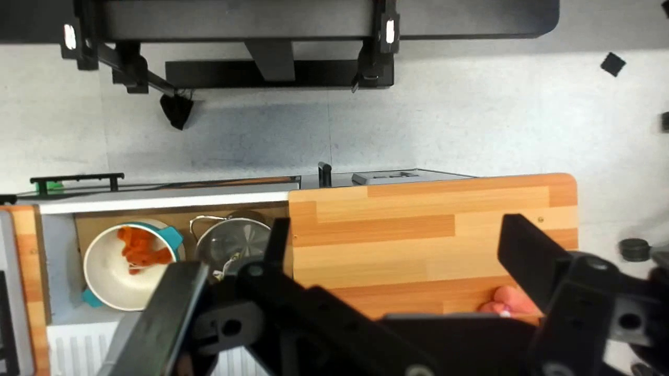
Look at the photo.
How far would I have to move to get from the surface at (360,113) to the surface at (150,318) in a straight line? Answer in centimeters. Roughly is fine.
Around 109cm.

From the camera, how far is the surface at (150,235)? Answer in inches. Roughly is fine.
Around 22in.

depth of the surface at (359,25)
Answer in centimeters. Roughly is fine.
Around 39cm.

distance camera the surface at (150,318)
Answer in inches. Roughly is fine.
Around 4in.

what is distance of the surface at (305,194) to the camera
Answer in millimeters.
Around 518mm.

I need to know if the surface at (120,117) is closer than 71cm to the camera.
No.

